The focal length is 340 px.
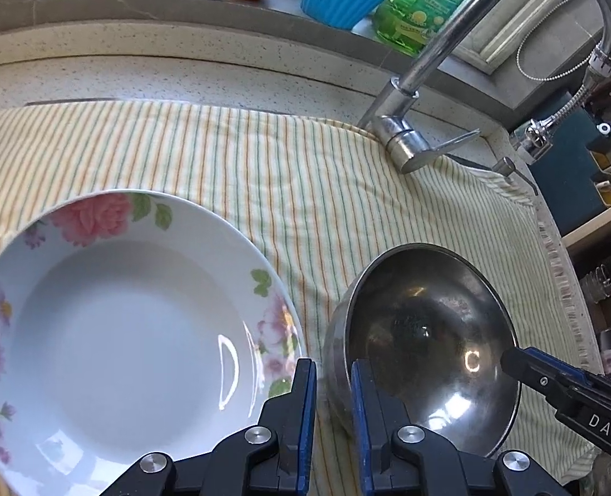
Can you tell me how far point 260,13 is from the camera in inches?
13.89

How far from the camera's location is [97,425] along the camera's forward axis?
0.135 m

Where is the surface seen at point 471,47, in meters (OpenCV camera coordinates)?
(0.335, -0.435, 0.571)

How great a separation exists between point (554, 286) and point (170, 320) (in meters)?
0.478

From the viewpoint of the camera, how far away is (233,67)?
0.401 metres

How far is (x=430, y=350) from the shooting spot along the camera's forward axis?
0.681ft

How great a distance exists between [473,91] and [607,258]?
0.385m

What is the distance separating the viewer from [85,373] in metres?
0.144

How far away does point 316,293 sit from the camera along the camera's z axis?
0.804 ft

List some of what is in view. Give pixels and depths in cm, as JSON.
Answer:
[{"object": "striped cloth", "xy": [285, 178], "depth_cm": 29.0}, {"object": "steel bowl", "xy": [435, 333], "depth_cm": 21.3}]

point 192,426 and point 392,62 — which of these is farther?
point 392,62

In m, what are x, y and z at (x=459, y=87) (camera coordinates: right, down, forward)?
(0.254, -0.282, 0.498)

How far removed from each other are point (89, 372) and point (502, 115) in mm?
725

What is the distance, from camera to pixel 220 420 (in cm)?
16.0

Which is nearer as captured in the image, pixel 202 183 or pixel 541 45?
pixel 202 183

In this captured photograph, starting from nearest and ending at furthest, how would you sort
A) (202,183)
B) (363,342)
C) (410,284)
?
(363,342) < (410,284) < (202,183)

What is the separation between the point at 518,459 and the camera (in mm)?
57

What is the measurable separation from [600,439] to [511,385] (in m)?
0.091
